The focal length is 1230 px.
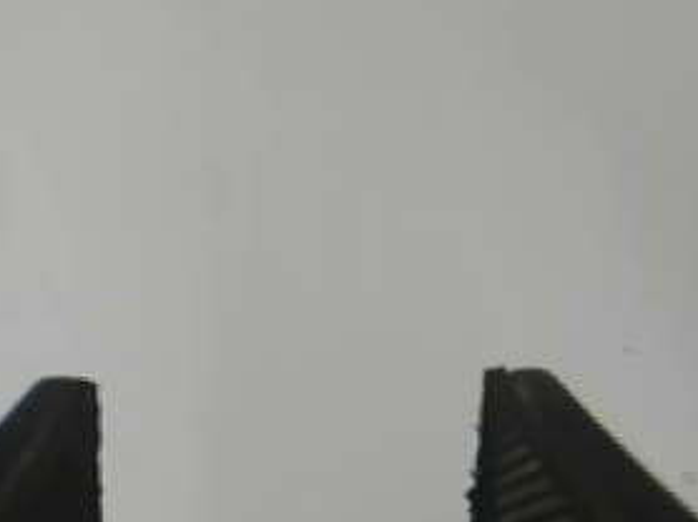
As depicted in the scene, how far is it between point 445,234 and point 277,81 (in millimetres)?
89

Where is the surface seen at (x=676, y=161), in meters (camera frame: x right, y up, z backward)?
(0.115, 0.035, -0.437)

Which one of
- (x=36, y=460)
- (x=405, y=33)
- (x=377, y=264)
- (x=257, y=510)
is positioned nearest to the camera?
(x=36, y=460)

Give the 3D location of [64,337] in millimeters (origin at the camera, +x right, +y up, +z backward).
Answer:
(-90, -24, -386)

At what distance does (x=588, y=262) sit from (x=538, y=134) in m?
0.055

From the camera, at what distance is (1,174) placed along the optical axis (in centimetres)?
42.0

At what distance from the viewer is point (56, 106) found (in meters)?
0.437

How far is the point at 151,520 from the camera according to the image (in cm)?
35.6

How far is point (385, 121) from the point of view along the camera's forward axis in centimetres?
44.1

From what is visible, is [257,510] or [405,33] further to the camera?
[405,33]

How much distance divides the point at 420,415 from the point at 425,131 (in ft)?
0.364

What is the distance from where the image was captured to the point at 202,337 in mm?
389

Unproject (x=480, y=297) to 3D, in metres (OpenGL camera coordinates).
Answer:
(0.043, -0.012, -0.402)

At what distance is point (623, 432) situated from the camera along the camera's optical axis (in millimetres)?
379

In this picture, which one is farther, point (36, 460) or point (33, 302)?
point (33, 302)

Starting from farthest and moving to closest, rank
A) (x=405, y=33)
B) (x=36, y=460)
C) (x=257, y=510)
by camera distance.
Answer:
1. (x=405, y=33)
2. (x=257, y=510)
3. (x=36, y=460)

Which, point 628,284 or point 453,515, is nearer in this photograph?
point 453,515

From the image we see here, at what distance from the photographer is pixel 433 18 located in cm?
47.0

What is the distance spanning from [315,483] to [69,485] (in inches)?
10.48

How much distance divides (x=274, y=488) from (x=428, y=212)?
0.111 metres

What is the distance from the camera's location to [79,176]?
1.382 feet

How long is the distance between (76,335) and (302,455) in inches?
3.22

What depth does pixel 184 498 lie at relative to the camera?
0.360m
